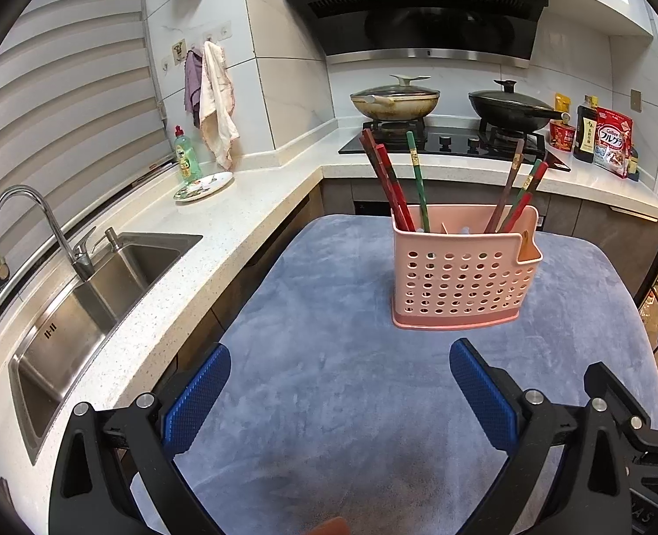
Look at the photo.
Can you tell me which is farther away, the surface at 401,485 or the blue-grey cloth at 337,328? the blue-grey cloth at 337,328
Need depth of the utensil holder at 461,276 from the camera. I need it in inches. 10.8 inches
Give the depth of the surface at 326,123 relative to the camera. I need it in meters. 1.087 meters
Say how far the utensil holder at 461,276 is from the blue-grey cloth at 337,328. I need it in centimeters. 17.5 centimeters
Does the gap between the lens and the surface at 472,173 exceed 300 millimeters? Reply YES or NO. YES
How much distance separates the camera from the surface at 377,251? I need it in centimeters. 47.5 centimeters
